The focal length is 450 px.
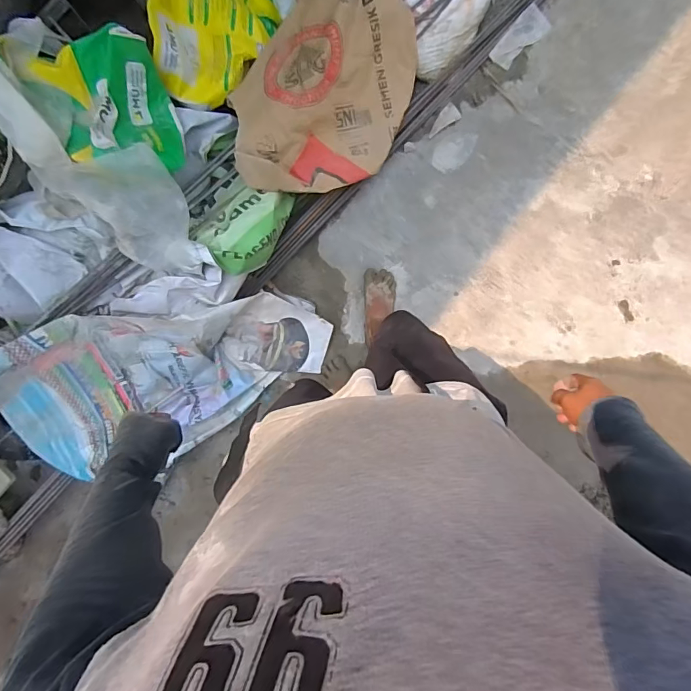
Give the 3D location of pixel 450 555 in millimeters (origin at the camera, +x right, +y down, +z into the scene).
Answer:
(49, 97, 213)

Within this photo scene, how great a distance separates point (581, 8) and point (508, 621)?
174.5 centimetres

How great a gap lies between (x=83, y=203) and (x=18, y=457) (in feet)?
2.50

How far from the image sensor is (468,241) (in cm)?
133.2

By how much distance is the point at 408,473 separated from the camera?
0.863 ft

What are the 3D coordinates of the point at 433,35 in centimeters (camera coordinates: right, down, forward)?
(25.1, -88.3, 123.7)

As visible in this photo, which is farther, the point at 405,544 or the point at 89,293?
the point at 89,293

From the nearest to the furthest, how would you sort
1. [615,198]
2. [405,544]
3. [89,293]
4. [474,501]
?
1. [405,544]
2. [474,501]
3. [89,293]
4. [615,198]

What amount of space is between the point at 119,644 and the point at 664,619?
0.25 meters

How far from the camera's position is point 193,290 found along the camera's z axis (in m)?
1.11

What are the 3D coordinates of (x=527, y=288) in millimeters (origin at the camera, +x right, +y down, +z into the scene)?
(548, -175, 1344)

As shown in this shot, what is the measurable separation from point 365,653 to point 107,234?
3.703 ft

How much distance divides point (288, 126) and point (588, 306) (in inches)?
39.31

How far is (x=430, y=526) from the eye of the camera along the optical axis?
0.23 m

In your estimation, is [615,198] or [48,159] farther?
[615,198]

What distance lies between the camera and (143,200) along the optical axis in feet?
3.37

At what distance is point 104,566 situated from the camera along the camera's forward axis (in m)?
0.40

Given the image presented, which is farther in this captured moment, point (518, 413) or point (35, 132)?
point (518, 413)

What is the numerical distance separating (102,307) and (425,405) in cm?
107.9

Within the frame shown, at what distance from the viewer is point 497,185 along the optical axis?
52.56 inches

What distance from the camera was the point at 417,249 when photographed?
1.33 m

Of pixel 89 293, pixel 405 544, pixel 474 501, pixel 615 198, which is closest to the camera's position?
pixel 405 544

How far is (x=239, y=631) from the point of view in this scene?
0.608ft
